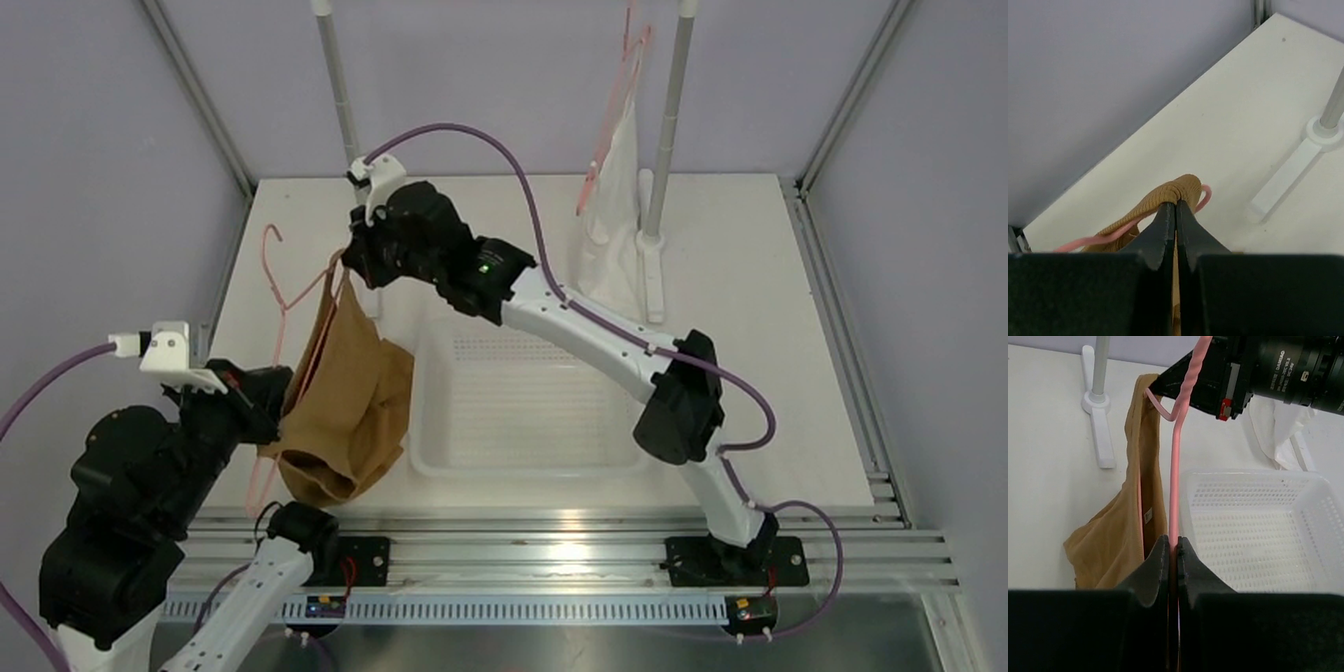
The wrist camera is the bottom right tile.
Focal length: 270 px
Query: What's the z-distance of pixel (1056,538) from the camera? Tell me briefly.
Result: Roughly 47.2cm.
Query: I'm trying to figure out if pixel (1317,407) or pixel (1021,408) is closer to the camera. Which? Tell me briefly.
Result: The closer one is pixel (1317,407).
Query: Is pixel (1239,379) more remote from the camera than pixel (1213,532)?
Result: No
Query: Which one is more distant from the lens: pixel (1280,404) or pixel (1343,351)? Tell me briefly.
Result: Pixel (1280,404), it's more distant.
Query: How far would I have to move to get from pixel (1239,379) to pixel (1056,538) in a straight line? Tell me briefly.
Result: They're about 39.3cm apart.
